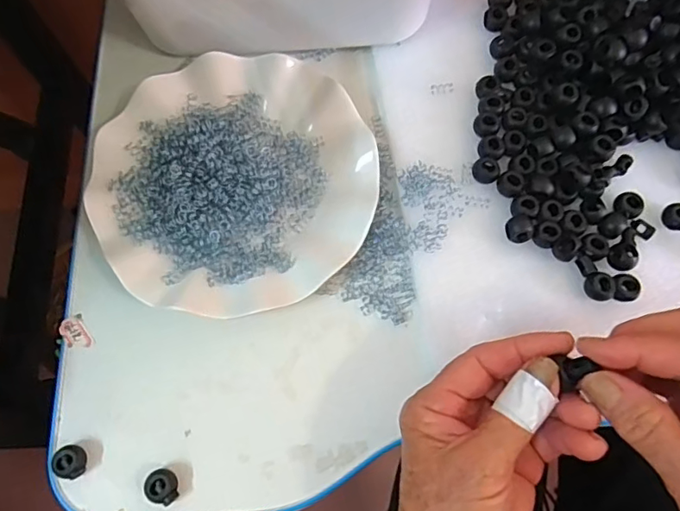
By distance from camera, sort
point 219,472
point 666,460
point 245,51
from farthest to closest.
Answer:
point 245,51 → point 219,472 → point 666,460

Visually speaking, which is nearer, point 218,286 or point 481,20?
point 218,286

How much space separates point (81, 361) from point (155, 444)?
0.233ft

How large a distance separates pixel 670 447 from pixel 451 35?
12.07 inches

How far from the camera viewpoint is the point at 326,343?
333 millimetres

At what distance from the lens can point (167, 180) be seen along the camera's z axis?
339 mm

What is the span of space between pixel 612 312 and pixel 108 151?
1.115 ft

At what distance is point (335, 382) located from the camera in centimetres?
32.7

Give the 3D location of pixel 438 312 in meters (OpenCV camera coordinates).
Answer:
(0.063, 0.036, 0.336)

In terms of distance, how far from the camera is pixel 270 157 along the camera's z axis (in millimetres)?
357

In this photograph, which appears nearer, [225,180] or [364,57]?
[225,180]

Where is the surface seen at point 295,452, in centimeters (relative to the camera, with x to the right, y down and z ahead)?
(-2.6, 11.6, 31.3)

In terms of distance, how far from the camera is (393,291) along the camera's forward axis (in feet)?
1.123

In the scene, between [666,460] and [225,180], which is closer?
[666,460]

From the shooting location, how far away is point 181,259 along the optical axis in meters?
0.334

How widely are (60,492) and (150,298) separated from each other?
12.0 centimetres

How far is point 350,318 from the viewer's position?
0.338 meters

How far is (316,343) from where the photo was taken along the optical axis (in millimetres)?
333

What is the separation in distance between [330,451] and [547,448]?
0.396ft

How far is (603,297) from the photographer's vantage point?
329 mm

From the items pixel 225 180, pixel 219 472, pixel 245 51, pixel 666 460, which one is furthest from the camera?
pixel 245 51

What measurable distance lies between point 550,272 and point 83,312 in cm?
30.0

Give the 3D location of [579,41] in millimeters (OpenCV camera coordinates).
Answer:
(169, -151, 374)
